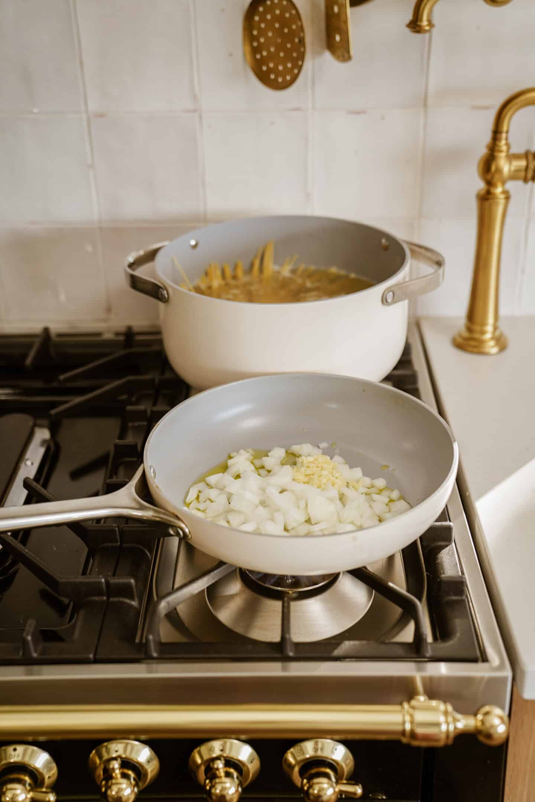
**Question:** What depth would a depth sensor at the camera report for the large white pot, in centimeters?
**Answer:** ~112.4 cm

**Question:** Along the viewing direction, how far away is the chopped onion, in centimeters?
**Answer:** ~104.1 cm

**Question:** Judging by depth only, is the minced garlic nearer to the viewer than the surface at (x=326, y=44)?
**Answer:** Yes

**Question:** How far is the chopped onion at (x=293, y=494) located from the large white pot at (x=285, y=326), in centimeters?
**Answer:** ~17.7 cm

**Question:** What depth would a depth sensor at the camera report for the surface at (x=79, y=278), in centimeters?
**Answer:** ~142.4 cm

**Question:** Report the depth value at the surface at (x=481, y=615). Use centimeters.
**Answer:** ~96.5 cm

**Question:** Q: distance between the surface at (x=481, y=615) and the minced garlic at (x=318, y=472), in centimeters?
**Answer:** ~20.1 cm

